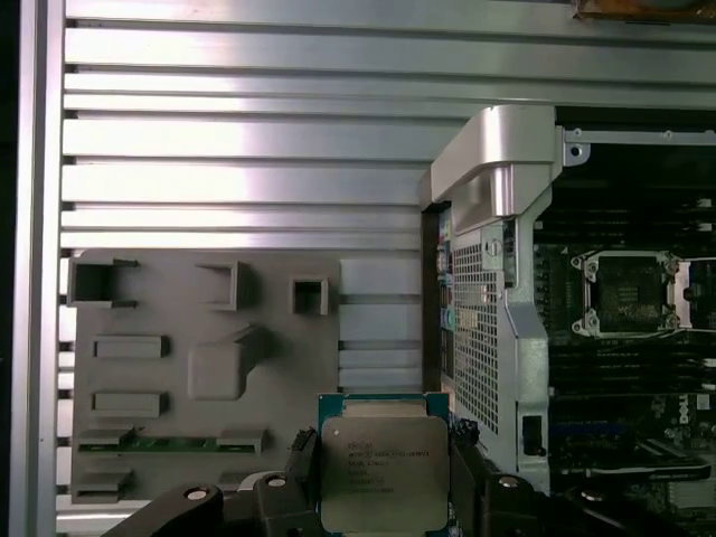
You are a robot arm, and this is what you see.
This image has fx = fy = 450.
**Which is the far one, the cpu at (383, 471) or the socket at (627, 293)?**
socket

**what is distance of the spot at pixel (685, 186) to the camera
Give it in mm. Roughly is fine. Leave out the unit.**
375

**I want to know how far the spot at pixel (651, 87) is from the camera. Give it in mm. Roughly is fine. Leave out the unit.**
406

**Need to know how much deeper the spot at pixel (385, 198) is than the spot at pixel (491, 260). Give it in mm. Roughly is fine. Leave out the unit.**
140

